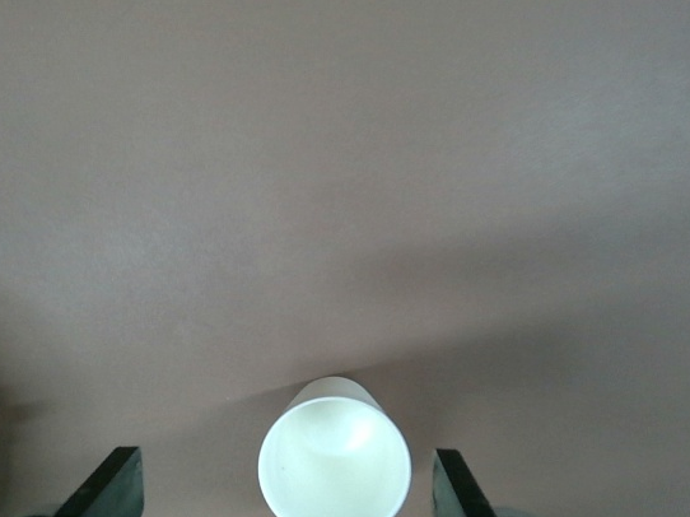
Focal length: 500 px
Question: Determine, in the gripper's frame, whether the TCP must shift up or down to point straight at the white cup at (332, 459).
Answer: down

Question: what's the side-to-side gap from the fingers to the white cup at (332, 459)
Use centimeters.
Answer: 2.0 centimeters to the right

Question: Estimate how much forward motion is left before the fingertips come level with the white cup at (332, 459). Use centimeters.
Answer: 15.7 centimeters

